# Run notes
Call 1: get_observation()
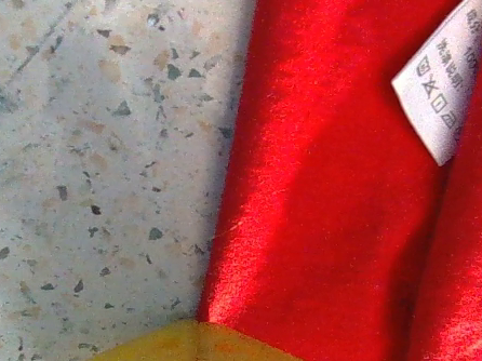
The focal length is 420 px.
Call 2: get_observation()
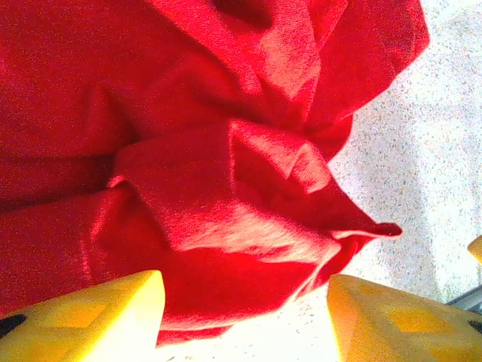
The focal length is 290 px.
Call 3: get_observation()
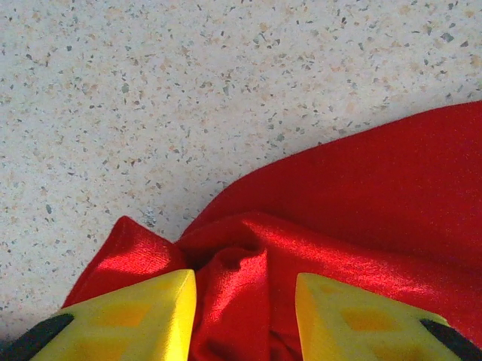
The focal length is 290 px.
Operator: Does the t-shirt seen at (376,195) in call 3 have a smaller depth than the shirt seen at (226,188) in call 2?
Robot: no
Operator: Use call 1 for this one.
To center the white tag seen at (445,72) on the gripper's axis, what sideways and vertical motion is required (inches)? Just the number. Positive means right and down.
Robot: (2.0, -2.2)
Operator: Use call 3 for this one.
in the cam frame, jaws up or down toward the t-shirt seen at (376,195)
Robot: up
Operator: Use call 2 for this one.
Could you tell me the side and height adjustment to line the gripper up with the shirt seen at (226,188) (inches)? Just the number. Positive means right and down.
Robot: (-0.3, -1.0)
